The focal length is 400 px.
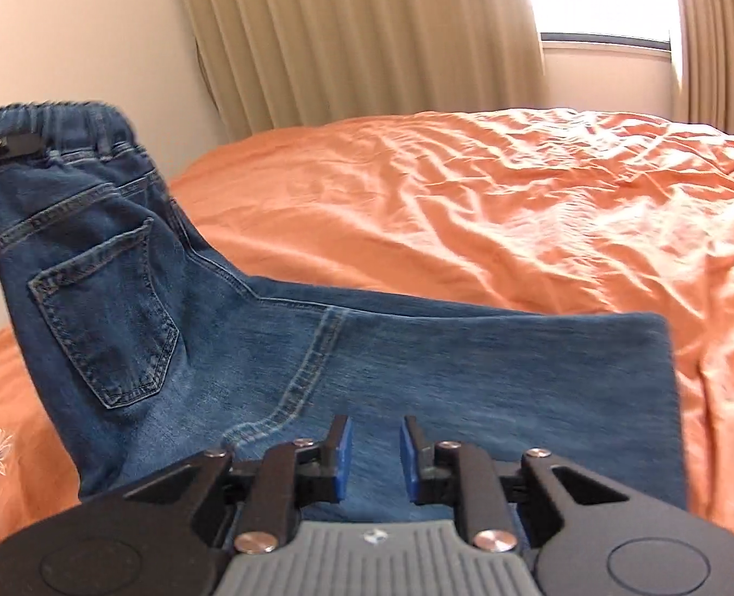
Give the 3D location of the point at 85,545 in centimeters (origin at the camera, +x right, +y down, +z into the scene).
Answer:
(-4.7, 3.9, 4.4)

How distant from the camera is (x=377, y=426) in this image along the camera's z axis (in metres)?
0.252

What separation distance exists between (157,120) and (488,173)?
1381mm

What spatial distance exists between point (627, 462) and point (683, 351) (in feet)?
0.384

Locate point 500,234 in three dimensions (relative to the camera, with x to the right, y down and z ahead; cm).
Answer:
(13.8, -6.7, 40.3)

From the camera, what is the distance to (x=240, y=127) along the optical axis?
1.630 meters

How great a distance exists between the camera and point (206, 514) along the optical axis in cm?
6.3

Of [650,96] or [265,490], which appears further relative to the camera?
[650,96]

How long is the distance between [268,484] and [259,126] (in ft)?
5.858

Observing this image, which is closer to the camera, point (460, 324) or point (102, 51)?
point (460, 324)

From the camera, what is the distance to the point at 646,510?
0.052 meters

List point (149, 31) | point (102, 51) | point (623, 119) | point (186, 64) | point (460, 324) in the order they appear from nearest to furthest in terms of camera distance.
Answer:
point (460, 324) → point (623, 119) → point (102, 51) → point (149, 31) → point (186, 64)

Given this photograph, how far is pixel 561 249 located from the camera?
13.79 inches

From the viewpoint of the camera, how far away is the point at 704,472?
0.520 feet

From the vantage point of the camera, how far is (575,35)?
115.1cm

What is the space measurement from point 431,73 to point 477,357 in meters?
1.319

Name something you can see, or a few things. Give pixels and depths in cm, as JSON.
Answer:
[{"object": "orange bed sheet", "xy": [545, 207], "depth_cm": 43.6}]

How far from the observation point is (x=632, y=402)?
8.04 inches
